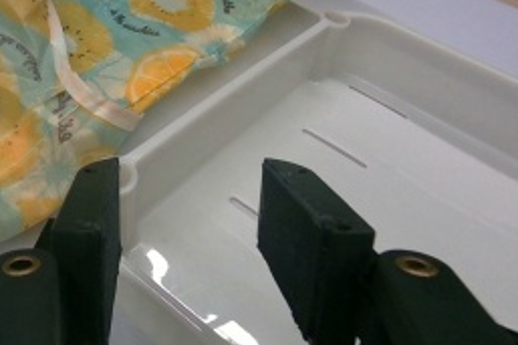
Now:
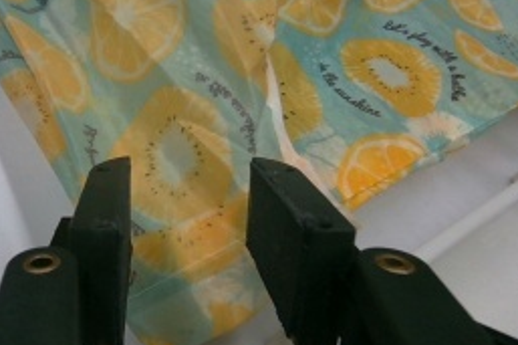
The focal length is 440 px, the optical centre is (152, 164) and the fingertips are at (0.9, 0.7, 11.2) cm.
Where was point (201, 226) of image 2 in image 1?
[2, 145]
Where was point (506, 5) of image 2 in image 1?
out of view
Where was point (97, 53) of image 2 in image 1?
out of view
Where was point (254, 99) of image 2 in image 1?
[33, 39]
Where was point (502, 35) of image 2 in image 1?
out of view
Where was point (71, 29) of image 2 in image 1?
out of view
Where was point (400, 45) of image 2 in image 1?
out of view
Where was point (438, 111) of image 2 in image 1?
[215, 24]
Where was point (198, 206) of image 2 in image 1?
[1, 132]
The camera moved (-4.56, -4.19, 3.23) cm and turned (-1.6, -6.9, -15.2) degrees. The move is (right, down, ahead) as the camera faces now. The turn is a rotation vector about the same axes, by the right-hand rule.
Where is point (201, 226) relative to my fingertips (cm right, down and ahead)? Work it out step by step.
Same point in image 1: (2, 145)
Lens distortion: small
With the camera's turn undone = (2, 145) rotated by (1.6, 6.9, 15.2) degrees = (70, 103)
Disparity in x = 70 − 201 = -131 px
Pixels from centre = 70 − 152 = -82 px
Depth = (focal length × move right − pixels from centre × move ahead) / disparity = (440 × (-4.56) − (-82) × 3.23) / (-131) = (-2006.4 − (-264.86)) / (-131) = -1741.54 / (-131) = 13.3 cm
Right of the camera = (x − centre x) × depth / focal length = (201 − 152) × 13.3 / 440 = 1.5 cm
Down from the camera = (y − centre y) × depth / focal length = (226 − 164) × 13.3 / 440 = 1.9 cm
Offset = (right, down, depth) − fingertips = (1.5, 1.9, 13.3) − (0.9, 0.7, 11.2) = (0.6, 1.2, 2.1) cm
Would closing now pinch that exact spot? no
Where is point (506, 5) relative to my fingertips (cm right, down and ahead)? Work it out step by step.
Same point in image 1: out of view, so can't triangulate
Estimated depth ≈ 21.3 cm
Right of the camera ≈ 17.4 cm
Down from the camera ≈ -7.8 cm
Offset = (right, down, depth) − fingertips = (17.4, -7.8, 21.3) − (0.9, 0.7, 11.2) = (16.5, -8.5, 10.1) cm
Would closing now pinch that exact spot? no
